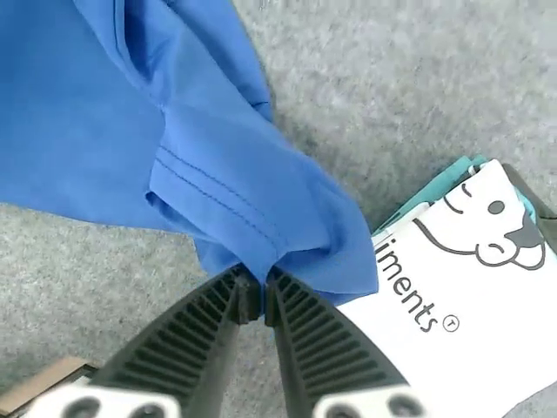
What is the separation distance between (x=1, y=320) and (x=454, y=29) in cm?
37.7

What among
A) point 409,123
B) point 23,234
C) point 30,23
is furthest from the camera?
point 409,123

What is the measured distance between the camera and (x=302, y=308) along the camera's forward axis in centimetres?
11.0

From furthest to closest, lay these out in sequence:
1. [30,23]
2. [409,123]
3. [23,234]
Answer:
1. [409,123]
2. [23,234]
3. [30,23]

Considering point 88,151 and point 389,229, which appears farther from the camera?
point 389,229

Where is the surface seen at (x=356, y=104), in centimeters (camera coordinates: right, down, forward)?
(5.1, -7.7, 28.8)

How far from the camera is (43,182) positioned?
0.783 ft

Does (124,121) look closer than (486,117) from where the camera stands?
Yes

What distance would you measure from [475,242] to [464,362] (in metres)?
0.082

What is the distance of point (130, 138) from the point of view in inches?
9.36

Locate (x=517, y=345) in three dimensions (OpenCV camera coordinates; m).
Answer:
(0.154, 0.091, 0.264)

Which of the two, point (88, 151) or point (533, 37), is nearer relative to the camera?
point (88, 151)

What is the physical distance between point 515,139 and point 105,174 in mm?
308

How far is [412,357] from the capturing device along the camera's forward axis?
26.6 cm

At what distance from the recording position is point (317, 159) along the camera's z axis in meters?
0.285

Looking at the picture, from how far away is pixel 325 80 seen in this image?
0.925 feet

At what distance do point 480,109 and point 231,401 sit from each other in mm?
293

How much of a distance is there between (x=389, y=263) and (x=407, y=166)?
3.33 inches

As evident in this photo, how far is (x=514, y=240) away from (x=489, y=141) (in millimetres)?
92

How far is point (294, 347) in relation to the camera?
95 mm

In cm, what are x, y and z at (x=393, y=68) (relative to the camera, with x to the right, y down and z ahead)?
(7.9, -10.5, 29.2)

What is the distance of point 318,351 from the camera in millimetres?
93

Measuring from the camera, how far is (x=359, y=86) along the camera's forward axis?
0.944ft
